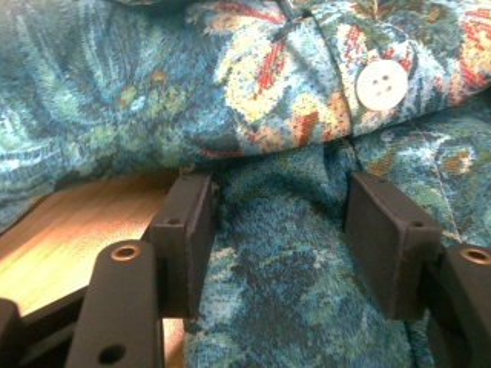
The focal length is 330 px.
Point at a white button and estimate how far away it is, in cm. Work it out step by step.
Position in the image: (382, 85)
Opposite edges: (382, 60), (382, 111)
Span in the image = 111 - 60 = 51 px
Actual span ~ 1.5 cm
Depth = focal length * actual span / span in the image = 330 * 1.5 / 51 = 9.7 cm
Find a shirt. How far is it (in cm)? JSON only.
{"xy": [154, 98], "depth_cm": 11.8}
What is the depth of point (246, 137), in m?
0.113
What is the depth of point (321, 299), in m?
0.088
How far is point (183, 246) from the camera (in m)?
0.073
